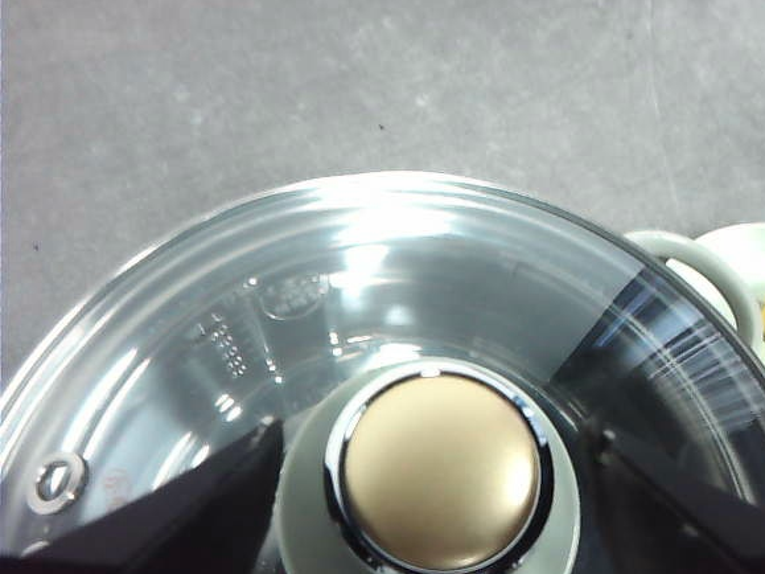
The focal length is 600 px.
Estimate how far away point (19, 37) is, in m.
0.443
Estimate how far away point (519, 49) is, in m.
0.477
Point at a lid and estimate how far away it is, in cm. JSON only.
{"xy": [315, 287], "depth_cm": 22.9}
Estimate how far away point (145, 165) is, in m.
0.393
